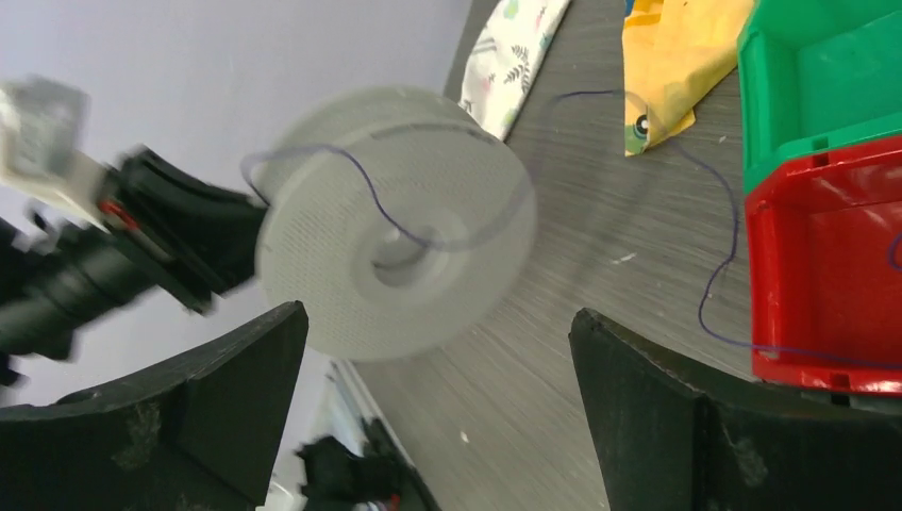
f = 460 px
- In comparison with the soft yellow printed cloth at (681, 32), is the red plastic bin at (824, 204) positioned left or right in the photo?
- right
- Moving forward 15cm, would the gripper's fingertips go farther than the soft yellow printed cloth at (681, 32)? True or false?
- false
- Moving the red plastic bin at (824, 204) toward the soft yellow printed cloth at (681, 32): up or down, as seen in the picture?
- up
